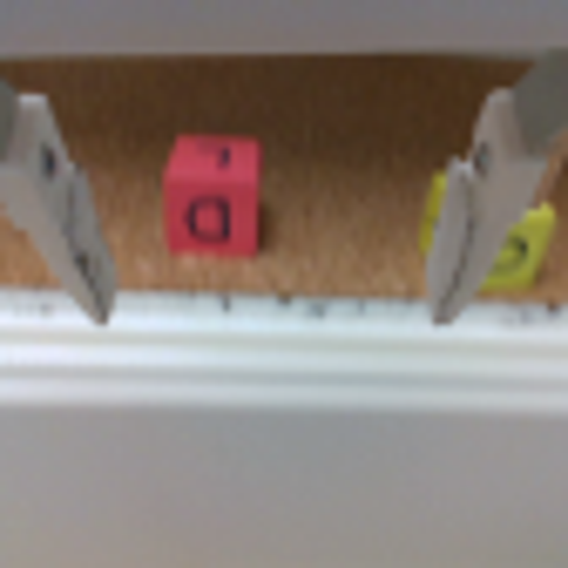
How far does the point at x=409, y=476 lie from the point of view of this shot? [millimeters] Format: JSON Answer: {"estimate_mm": 251}
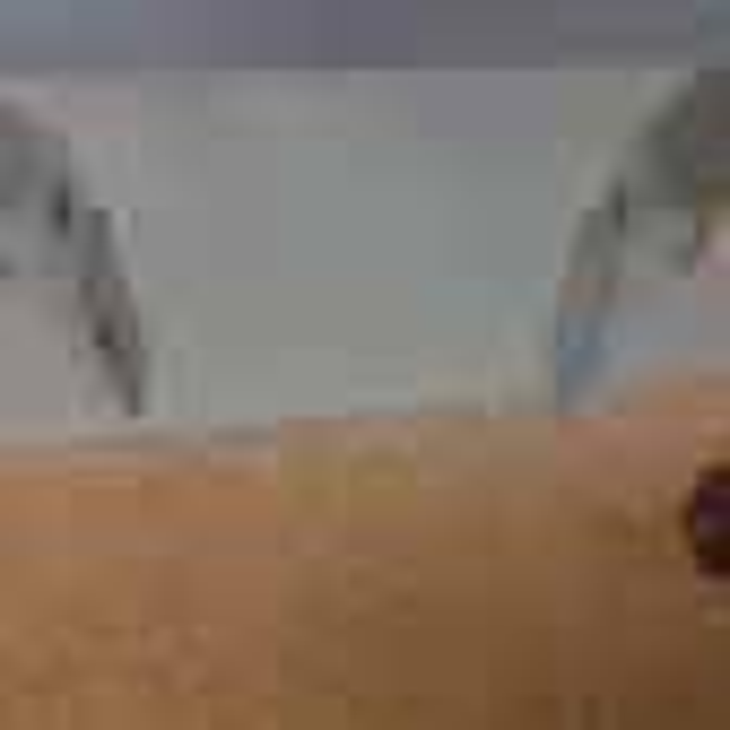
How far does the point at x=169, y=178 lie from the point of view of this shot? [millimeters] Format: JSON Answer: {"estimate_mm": 311}
